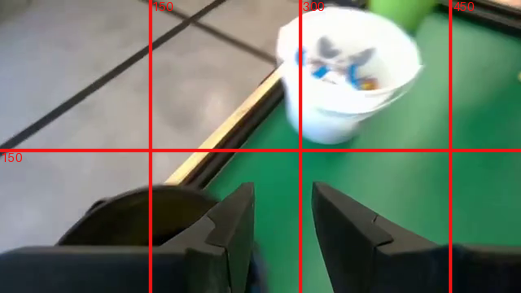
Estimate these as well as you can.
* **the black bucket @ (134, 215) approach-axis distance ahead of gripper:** 86 mm.
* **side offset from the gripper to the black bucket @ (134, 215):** 115 mm to the left.
